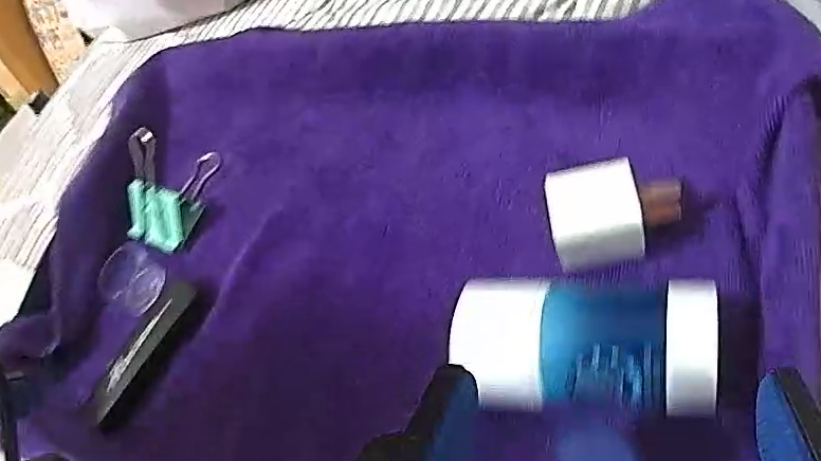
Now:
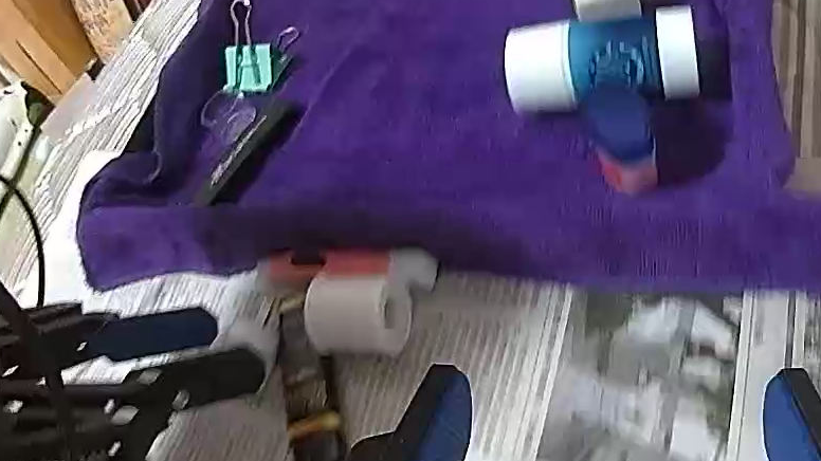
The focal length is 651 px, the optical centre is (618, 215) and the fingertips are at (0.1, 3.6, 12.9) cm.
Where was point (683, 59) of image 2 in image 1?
[698, 368]
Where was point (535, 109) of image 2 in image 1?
[495, 407]
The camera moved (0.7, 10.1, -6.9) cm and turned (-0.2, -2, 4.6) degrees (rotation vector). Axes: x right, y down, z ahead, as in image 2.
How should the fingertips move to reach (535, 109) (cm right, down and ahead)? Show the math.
Match in image 1: (495, 407)
Lens distortion: small
Corrected for the turn = (495, 407) rotated by (0.2, 2, -4.6) degrees = (534, 412)
Disparity in y = 412 - 109 = 303 px
Pixels from centre = 412 - 215 = 197 px
Depth = (focal length * move down - pixels from centre * move ahead) / disparity = (651 * 10.1 - 197 * (-6.9)) / 303 = (6575.1 - (-1359.3)) / 303 = 7934.4 / 303 = 26.2 cm
Right of the camera = (x - centre x) * depth / focal length = (535 - 618) * 26.2 / 651 = -3.3 cm
Down from the camera = (y - centre y) * depth / focal length = (109 - 215) * 26.2 / 651 = -4.3 cm
From the fingertips = (right, down, depth) - fingertips = (-3.3, -4.3, 26.2) - (0.1, 3.6, 12.9) = (-3.4, -7.9, 13.3) cm
If I closed now, would that point be between the fingertips? no
